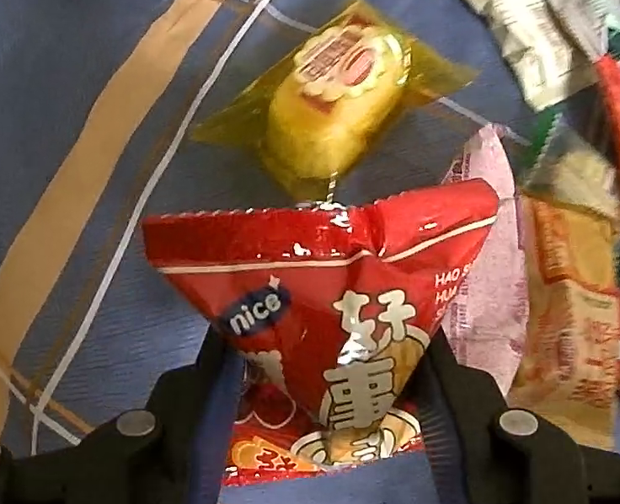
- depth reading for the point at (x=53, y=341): 19cm
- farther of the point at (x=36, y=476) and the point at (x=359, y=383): the point at (x=359, y=383)
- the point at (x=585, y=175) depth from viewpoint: 22cm
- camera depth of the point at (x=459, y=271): 10cm
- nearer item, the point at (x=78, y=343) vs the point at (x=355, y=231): the point at (x=355, y=231)
